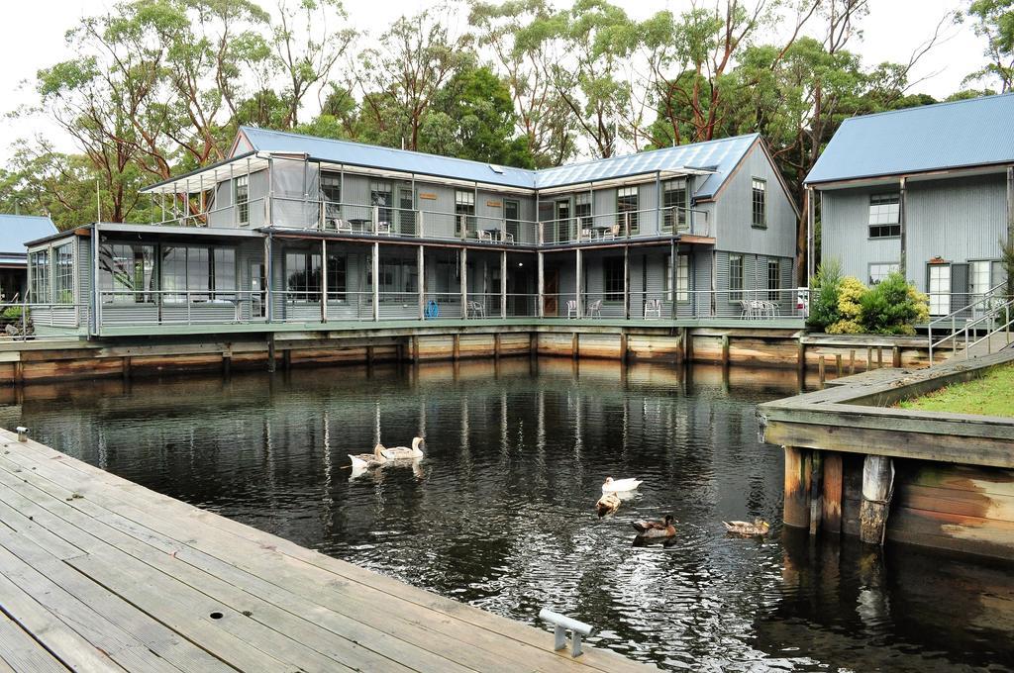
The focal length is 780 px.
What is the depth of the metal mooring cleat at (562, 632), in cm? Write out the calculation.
Opposite edges: (538, 614), (591, 633)
Real size ≈ 28.9 cm
Size in pixels = √((591 - 538)² + (633 - 614)²) = 56 px
Depth = focal length × real size / size in pixels = 780 × 28.9 / 56 = 402.5 cm
